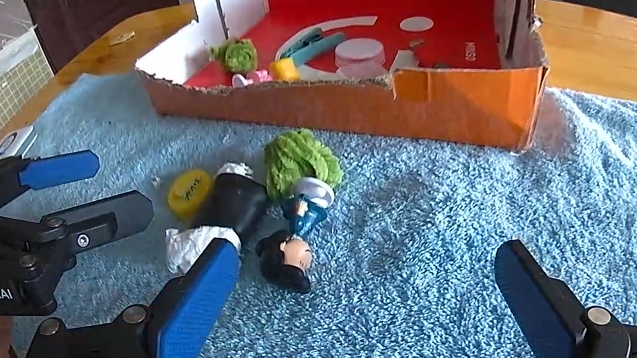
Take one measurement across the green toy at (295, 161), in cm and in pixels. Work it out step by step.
Real size ≈ 3.4 cm
Edges: (266, 168), (333, 154)
Size in pixels = sqrt((333 - 266)^2 + (168 - 154)^2) = 68 px
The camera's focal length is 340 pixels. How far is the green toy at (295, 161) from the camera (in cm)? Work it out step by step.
Distance = focal length * real size / size in pixels = 340 * 3.4 / 68 = 17.0 cm
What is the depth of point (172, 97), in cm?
21.5
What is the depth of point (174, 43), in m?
0.249
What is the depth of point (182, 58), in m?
0.262
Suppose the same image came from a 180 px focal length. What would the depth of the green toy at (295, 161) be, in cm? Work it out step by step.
Distance = focal length * real size / size in pixels = 180 * 3.4 / 68 = 9.0 cm
